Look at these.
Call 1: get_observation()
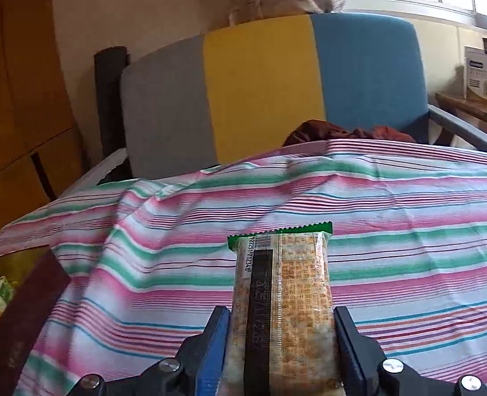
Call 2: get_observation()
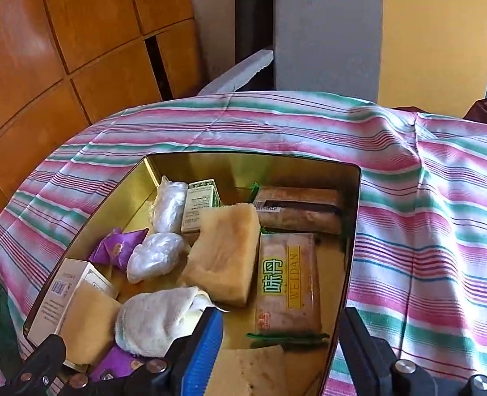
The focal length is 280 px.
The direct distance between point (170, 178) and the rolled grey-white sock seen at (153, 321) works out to 22.8 cm.
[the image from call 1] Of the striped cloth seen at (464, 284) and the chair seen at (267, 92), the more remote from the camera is the chair.
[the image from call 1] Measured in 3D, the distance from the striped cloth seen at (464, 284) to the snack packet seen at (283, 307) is 18.1 cm.
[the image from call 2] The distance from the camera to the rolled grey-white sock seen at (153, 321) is 17.5 cm.
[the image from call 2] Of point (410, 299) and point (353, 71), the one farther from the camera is point (353, 71).
